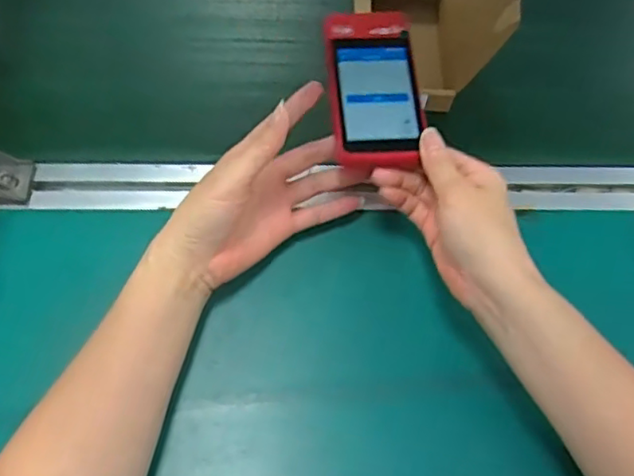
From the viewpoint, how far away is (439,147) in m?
0.41

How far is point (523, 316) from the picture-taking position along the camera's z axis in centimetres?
35.4

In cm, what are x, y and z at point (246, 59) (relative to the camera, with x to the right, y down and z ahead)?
(-6.5, -16.5, 57.2)

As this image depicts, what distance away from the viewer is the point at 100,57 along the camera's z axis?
1.912 feet

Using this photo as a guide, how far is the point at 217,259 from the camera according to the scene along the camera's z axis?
0.40 m

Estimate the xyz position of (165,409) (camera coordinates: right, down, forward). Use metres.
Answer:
(-0.092, 0.104, 0.377)

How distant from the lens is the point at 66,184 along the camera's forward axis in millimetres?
478

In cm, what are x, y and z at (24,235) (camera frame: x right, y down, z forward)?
(-21.3, -0.2, 45.2)

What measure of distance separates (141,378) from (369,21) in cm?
30.1

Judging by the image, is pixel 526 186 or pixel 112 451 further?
pixel 526 186

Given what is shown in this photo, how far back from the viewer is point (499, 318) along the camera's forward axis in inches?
14.29

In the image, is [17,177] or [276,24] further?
[276,24]

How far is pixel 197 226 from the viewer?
381 mm

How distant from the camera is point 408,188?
43.1 cm

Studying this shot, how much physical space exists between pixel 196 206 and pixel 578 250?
0.29 meters

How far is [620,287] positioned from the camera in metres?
0.46

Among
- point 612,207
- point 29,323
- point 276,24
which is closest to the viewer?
point 29,323

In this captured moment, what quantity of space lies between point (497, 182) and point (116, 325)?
25.2 centimetres

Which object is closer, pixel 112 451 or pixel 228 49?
pixel 112 451

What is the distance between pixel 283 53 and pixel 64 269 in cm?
27.3

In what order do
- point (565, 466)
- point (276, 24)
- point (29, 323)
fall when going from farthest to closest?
1. point (276, 24)
2. point (29, 323)
3. point (565, 466)

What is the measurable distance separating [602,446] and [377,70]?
280 millimetres

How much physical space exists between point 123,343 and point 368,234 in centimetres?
18.7
